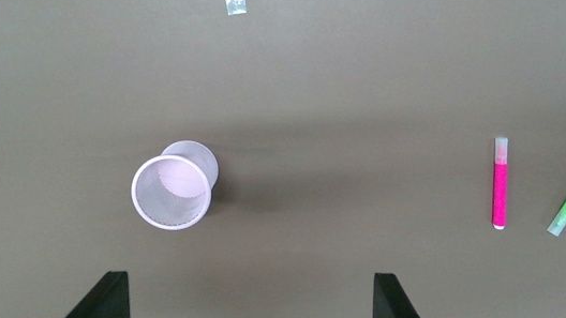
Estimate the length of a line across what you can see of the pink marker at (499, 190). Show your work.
Physical span ≈ 13.2 cm
Edges: (498, 229), (501, 137)
Span in pixels = √((501 - 498)² + (229 - 137)²) = 92 px
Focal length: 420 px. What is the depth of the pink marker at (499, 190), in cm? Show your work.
Depth = focal length · physical span / span in pixels = 420 · 13.2 / 92 = 60.3 cm
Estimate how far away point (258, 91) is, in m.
0.549
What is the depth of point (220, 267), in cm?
59.7
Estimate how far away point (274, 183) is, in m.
0.574
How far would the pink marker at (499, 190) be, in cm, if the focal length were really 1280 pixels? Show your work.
Depth = focal length · physical span / span in pixels = 1280 · 13.2 / 92 = 183.7 cm
